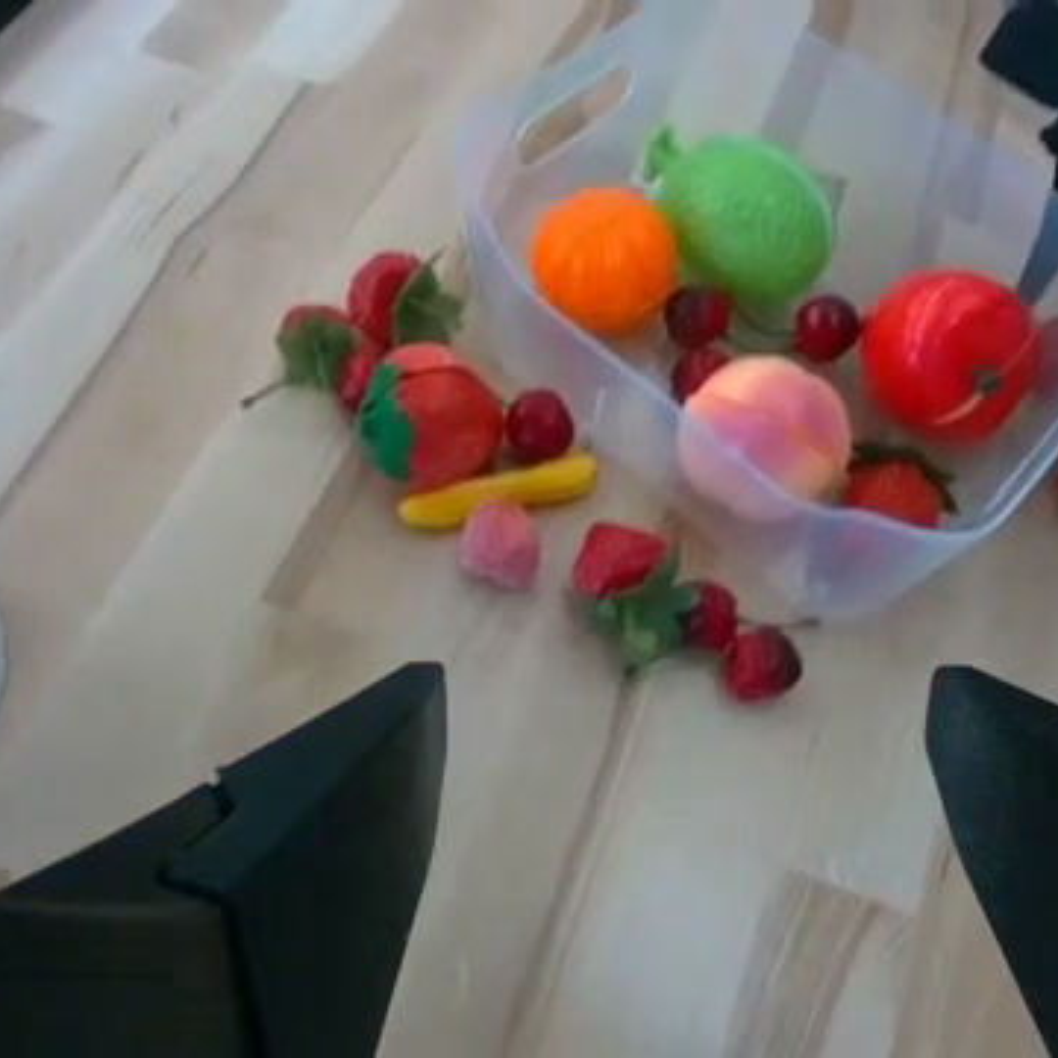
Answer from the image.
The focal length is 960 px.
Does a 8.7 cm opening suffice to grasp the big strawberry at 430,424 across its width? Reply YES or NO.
YES.
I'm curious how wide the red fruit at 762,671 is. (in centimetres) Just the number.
2.2
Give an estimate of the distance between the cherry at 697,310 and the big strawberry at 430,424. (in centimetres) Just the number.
11.0
